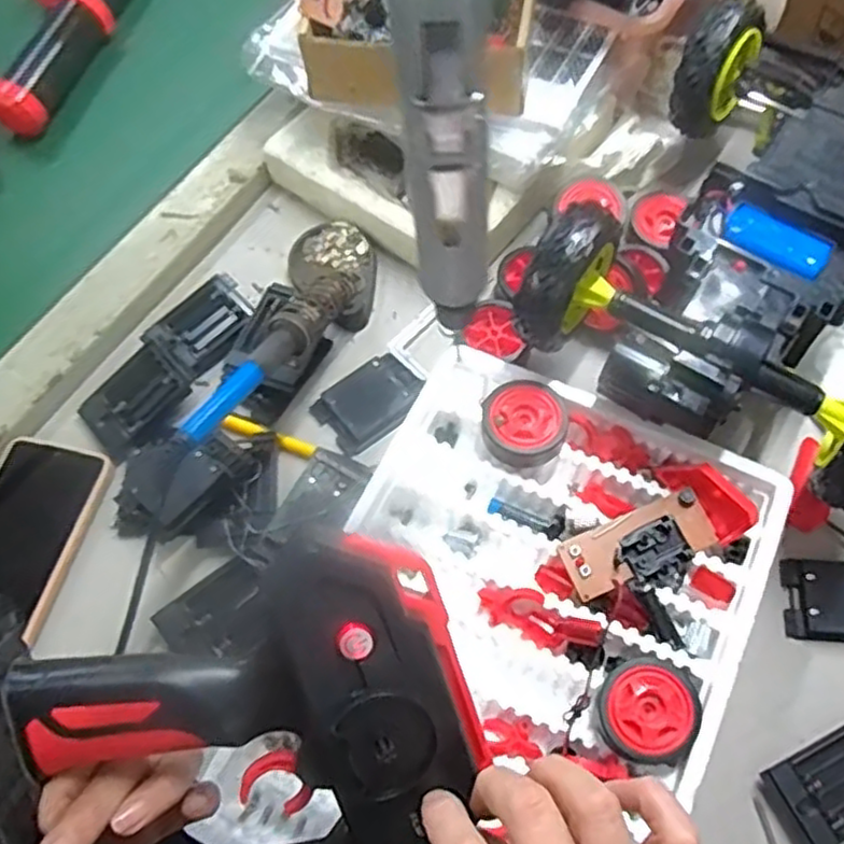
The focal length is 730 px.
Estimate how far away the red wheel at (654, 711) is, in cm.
41.8
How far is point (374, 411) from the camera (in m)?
0.53
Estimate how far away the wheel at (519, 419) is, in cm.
48.7
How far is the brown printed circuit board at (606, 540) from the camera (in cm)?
45.8
